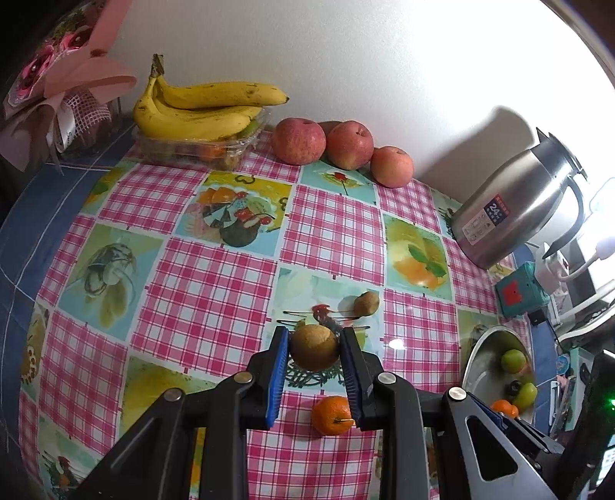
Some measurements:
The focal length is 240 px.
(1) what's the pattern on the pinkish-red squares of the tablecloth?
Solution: Checked plaid with white lines
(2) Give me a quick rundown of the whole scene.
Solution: A black gripper is reaching over a table covered with a patchwork-style cloth, with a round brown fruit between its fingers. Various fruit sits around the table, some of it in a plastic container and a metal bowl. A metal jug stands on the right and a wrapped bouquet is at the upper left.
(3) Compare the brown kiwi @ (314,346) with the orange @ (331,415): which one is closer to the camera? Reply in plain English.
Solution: Closer: the brown kiwi
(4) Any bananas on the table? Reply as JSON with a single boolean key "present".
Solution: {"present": true}
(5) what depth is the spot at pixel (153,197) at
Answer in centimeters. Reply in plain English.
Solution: I'd say 24.1 cm.
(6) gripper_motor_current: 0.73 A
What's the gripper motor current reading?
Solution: The gripper motor current reads 0.73 A.
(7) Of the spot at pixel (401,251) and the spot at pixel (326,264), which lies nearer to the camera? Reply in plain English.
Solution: The spot at pixel (326,264) sits closer.
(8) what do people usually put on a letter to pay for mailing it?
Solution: A postage stamp
